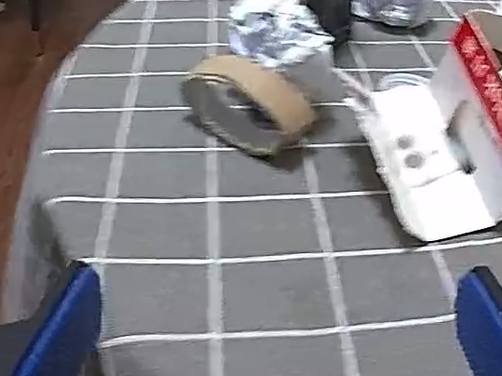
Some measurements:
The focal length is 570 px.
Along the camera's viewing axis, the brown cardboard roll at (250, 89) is 23cm out.
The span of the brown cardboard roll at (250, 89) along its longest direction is 6cm.
